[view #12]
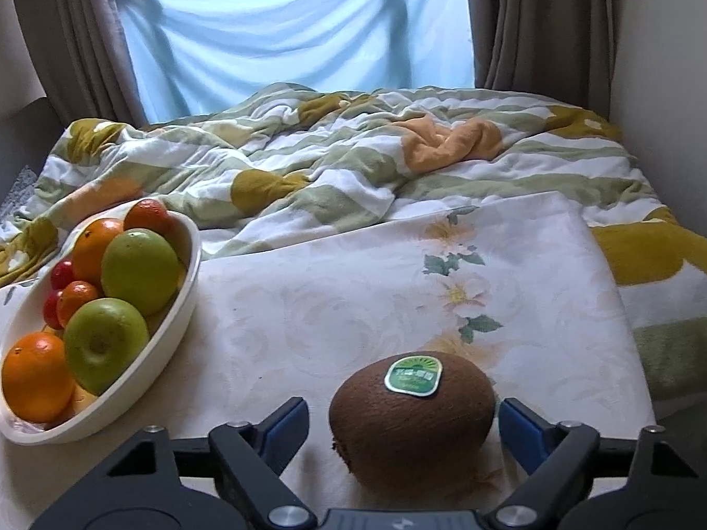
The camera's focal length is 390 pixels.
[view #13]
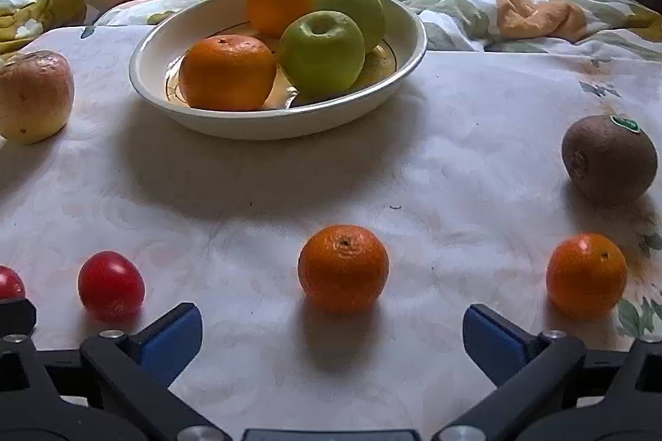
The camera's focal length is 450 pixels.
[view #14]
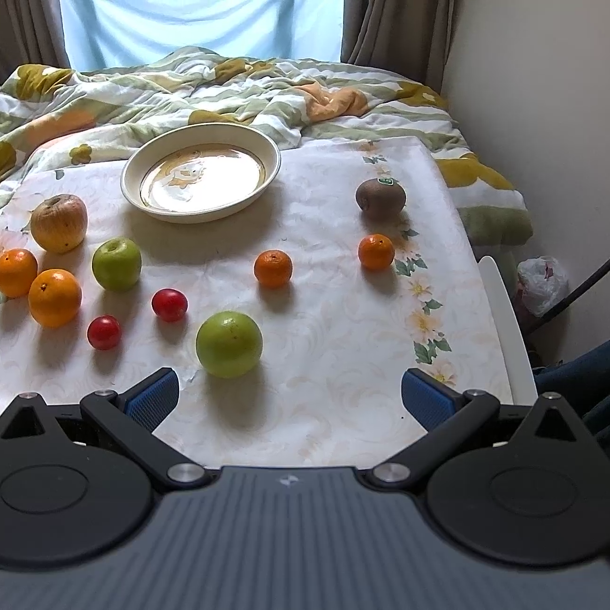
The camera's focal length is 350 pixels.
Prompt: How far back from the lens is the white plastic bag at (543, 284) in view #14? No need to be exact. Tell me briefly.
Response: Maybe 27 inches.

